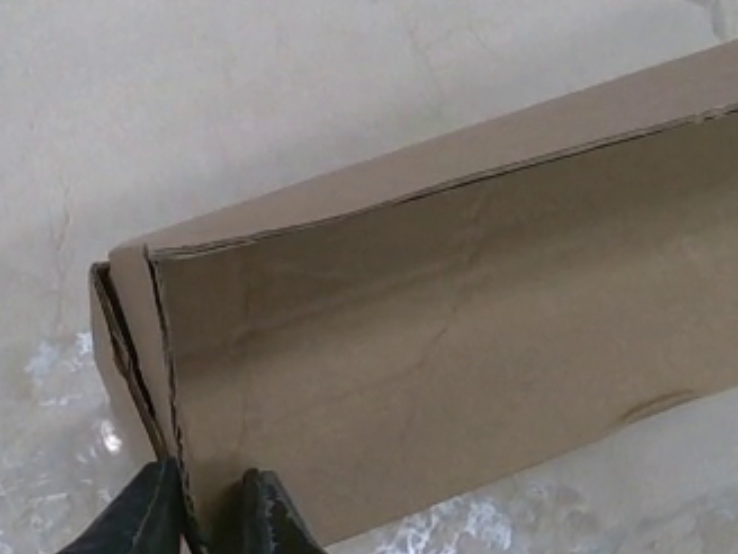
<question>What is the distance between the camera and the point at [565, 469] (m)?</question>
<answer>about 0.357 m</answer>
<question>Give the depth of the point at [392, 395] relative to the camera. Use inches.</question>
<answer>about 6.3 in</answer>
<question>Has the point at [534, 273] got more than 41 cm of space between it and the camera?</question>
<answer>no</answer>
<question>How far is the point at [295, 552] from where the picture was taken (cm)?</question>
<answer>about 10.1 cm</answer>
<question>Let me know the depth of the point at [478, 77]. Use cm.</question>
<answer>about 39.2 cm</answer>
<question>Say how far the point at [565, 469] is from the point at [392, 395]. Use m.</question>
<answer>about 0.217 m</answer>
